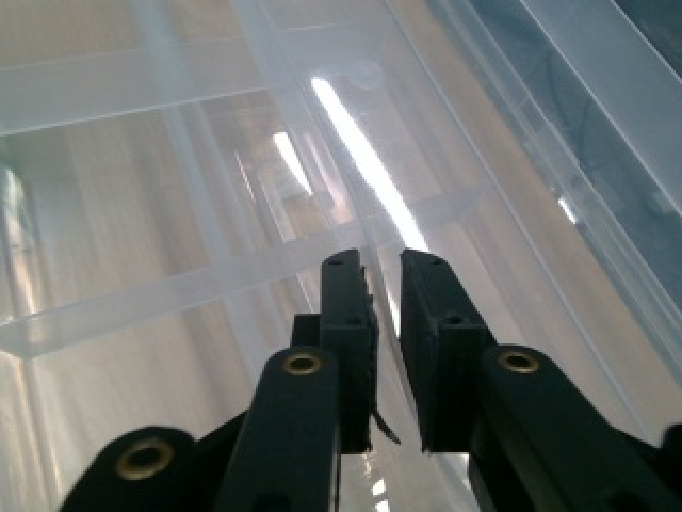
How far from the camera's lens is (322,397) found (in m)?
0.065

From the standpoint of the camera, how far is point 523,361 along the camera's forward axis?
0.074 metres

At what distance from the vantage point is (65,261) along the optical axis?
26.4 centimetres

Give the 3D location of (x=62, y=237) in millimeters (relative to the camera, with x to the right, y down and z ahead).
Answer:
(-162, -11, 269)

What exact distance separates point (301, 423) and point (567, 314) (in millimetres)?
288

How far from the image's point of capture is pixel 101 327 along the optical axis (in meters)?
0.251

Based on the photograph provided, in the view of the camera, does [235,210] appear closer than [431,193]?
Yes

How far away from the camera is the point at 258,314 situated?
26.7cm

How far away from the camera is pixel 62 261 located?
264 mm

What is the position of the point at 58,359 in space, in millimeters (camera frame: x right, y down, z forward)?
(-147, 54, 241)

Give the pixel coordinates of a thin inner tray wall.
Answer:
(367,250)

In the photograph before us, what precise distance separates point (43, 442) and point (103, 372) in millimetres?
40

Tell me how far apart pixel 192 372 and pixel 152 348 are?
0.026 meters

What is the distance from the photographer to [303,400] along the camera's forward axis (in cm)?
6.5

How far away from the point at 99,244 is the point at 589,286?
320mm

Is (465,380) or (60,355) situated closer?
(465,380)

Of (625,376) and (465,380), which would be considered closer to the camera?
(465,380)

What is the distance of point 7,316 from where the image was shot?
243 millimetres
